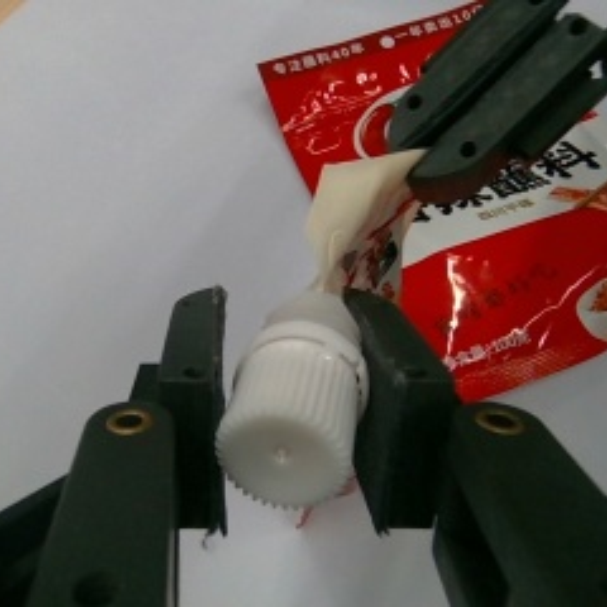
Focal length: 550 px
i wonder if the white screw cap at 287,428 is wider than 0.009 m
Yes.

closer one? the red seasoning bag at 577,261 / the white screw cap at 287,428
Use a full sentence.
Of the red seasoning bag at 577,261 and the white screw cap at 287,428, the one in front from the camera's view is the white screw cap.

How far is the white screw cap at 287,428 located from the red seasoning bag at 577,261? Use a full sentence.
The white screw cap at 287,428 and the red seasoning bag at 577,261 sit about 21.2 cm from each other.

